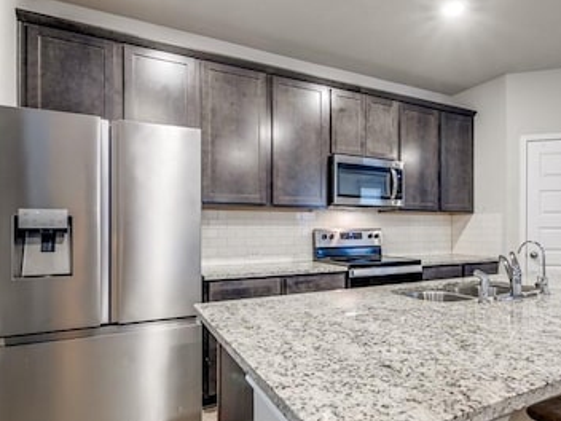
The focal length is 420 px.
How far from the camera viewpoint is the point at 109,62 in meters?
2.80

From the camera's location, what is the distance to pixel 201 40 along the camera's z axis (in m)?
3.39

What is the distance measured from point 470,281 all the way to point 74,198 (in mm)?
2172

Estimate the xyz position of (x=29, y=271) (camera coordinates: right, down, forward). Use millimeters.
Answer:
(-1165, 296, 2126)

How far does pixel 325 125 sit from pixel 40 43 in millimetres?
1971

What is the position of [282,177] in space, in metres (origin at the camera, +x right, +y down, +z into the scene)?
(0.04, -0.25, 3.31)

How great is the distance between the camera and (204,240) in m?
3.36

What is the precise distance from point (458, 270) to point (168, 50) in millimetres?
2966

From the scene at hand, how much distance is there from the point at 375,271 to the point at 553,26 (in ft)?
7.46

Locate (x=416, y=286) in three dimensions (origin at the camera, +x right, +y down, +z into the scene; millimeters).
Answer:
(714, 393, 2069)

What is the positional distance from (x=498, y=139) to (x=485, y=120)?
0.28 m

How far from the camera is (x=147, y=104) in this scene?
2.89 m

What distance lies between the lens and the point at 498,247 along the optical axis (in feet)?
12.9

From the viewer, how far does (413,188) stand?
3885mm

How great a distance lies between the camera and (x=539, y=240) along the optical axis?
373cm

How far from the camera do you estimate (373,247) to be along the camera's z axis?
3.89 metres

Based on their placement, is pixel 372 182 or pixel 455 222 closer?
pixel 372 182

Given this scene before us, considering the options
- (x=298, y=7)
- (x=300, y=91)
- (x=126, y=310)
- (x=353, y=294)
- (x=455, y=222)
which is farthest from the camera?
(x=455, y=222)

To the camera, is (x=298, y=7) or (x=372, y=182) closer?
(x=298, y=7)

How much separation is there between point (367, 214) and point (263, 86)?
1.57m

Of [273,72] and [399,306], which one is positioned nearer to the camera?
[399,306]

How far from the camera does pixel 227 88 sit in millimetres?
3132

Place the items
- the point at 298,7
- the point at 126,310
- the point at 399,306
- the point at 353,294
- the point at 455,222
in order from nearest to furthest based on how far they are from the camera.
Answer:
the point at 399,306 < the point at 353,294 < the point at 126,310 < the point at 298,7 < the point at 455,222
